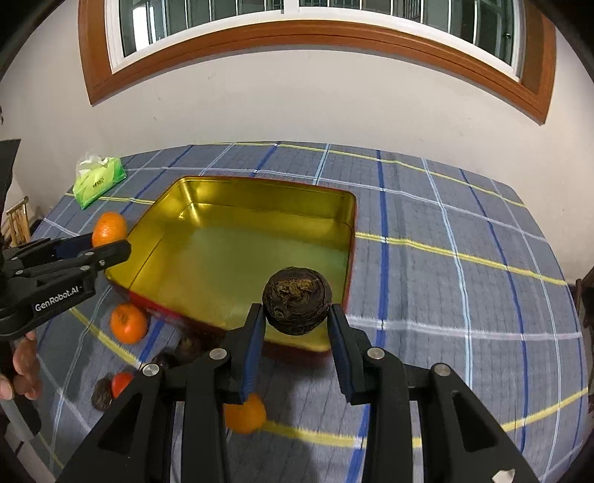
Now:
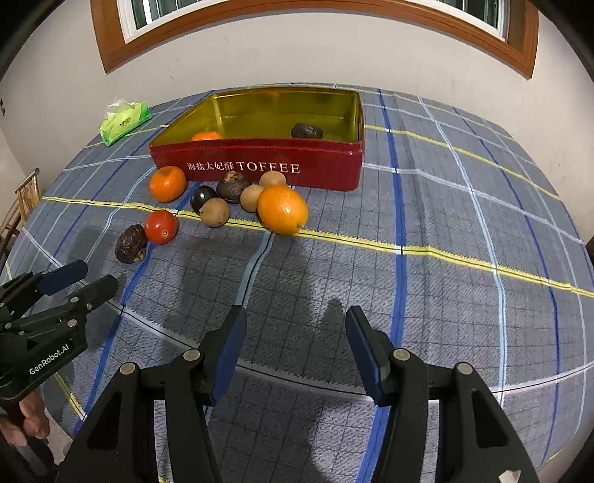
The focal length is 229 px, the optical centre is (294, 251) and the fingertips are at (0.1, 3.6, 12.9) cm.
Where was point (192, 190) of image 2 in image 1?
[155, 334]
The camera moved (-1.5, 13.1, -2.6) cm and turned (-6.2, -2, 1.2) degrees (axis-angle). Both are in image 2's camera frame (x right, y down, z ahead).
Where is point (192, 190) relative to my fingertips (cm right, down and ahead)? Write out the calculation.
Match in image 1: (155, 334)
Lens distortion: too large to triangulate
Estimated depth ≈ 22.2 cm
Right of the camera ≈ -10.9 cm
Down from the camera ≈ -6.6 cm
From the fingertips = (right, down, depth) − fingertips = (-10.9, -6.6, 22.2) − (0.1, 3.6, 12.9) = (-11.0, -10.2, 9.3) cm
Would the fingertips close on that exact spot? no
